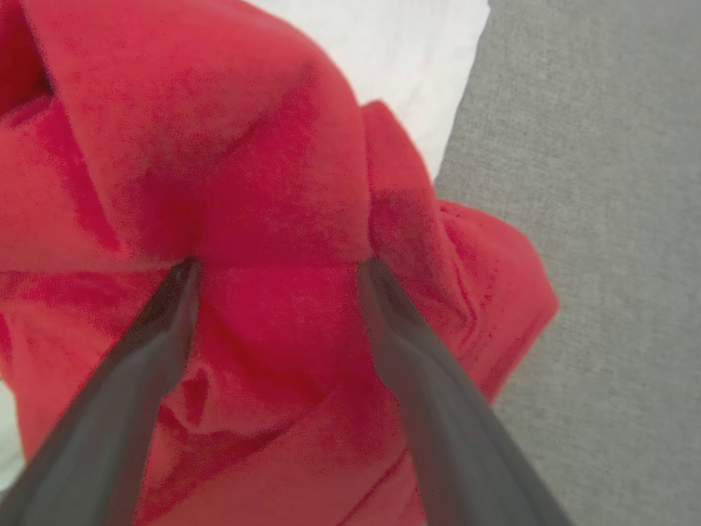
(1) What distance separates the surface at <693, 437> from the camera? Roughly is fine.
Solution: About 153mm from the camera.
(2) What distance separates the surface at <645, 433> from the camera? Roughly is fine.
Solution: About 150mm from the camera.
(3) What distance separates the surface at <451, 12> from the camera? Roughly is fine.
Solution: About 185mm from the camera.
